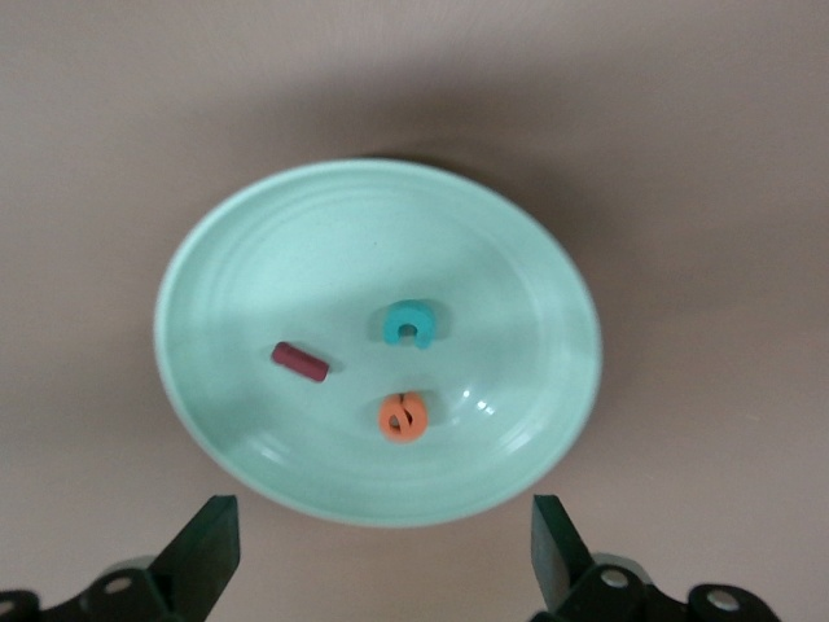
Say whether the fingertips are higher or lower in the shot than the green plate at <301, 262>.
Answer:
The fingertips are lower in the shot.
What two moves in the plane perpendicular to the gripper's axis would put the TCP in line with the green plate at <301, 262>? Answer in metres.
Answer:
Shift 0.042 m to the left and 0.081 m up.
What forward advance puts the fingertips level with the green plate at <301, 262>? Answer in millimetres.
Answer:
It's 67 mm.
